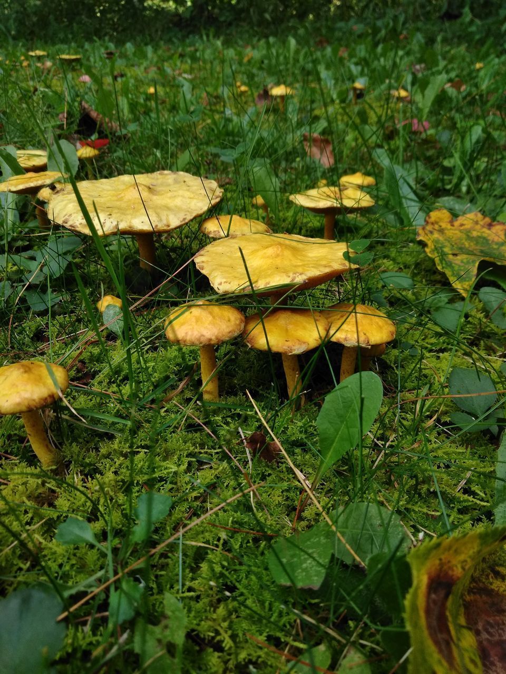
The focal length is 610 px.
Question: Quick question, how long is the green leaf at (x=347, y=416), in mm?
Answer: 50 millimetres

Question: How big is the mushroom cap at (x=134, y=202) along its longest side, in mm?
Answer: 101 millimetres

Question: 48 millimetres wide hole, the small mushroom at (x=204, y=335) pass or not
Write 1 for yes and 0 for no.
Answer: 1

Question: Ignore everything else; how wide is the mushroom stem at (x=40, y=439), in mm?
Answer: 8 millimetres

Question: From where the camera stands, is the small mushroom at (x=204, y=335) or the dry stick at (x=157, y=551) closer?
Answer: the dry stick

